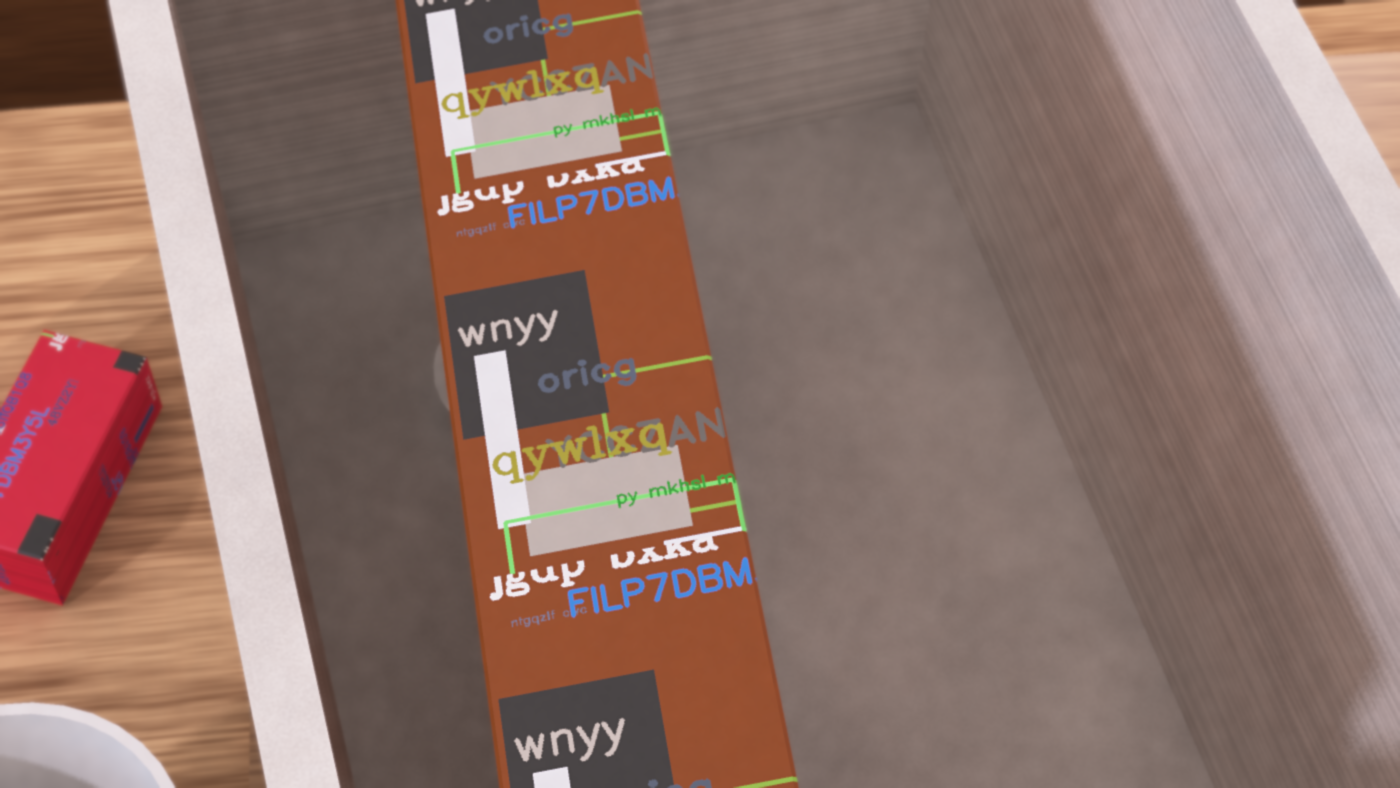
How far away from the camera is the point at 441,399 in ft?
2.296

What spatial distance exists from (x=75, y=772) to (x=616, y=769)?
236 mm

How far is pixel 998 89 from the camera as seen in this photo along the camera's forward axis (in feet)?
2.306

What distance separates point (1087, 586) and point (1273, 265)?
17.5 cm

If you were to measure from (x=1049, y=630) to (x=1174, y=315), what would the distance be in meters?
0.120

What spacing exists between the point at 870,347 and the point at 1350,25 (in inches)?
8.94

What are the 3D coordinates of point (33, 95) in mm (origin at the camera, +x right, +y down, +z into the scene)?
(-360, -161, 1246)

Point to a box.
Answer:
[67,457]

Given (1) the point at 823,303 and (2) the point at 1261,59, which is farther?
(1) the point at 823,303

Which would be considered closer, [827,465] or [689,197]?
[827,465]

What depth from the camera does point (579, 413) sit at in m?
0.454

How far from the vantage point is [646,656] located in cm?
42.7

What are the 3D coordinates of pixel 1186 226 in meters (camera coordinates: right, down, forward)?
(0.123, -0.042, 0.585)

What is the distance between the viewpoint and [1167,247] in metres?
0.600

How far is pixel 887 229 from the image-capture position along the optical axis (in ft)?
2.498

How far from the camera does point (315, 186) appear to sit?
0.739 metres

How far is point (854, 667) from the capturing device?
2.212 feet

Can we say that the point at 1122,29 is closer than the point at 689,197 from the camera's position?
Yes
